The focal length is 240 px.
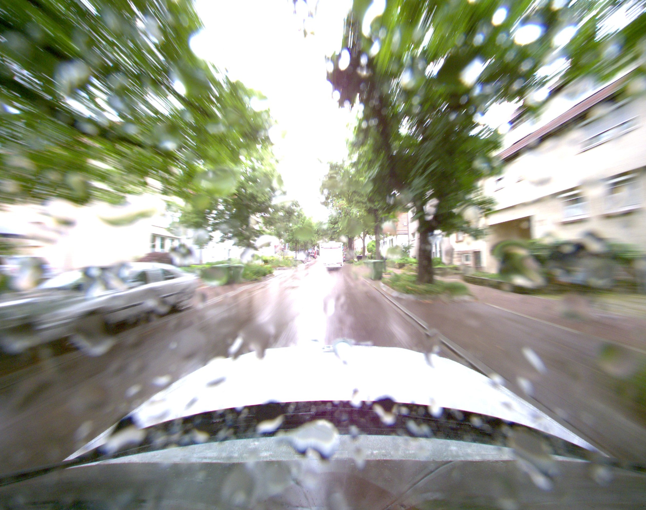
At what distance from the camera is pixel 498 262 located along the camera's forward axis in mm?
15272

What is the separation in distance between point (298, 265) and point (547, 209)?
28.2 m

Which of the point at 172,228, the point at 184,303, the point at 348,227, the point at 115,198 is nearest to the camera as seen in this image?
the point at 184,303

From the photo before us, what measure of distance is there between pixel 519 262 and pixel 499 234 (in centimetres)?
756

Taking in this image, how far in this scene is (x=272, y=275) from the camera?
1792 centimetres

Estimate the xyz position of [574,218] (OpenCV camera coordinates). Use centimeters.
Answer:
(1062, -148, 1040)

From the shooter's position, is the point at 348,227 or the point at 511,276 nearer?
the point at 511,276

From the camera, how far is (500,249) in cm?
1523

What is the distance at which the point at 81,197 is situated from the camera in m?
6.62

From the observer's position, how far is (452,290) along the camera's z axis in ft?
25.1

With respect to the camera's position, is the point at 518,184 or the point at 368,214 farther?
the point at 368,214

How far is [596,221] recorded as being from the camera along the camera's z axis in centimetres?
948

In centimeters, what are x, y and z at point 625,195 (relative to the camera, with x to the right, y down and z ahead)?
(1073, -207, 869)

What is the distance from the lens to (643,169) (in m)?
8.12

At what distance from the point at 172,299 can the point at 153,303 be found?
0.70m

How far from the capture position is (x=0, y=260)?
665 centimetres

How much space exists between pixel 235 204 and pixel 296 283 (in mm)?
7556

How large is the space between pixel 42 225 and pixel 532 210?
2596 centimetres

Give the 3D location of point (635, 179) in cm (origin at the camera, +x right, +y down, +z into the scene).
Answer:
(1063, -251, 835)

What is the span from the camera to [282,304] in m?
7.50

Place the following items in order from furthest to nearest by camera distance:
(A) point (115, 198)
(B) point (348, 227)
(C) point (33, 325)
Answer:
1. (B) point (348, 227)
2. (A) point (115, 198)
3. (C) point (33, 325)

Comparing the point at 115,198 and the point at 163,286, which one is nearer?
the point at 163,286

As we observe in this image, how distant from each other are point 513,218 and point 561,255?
9523 mm
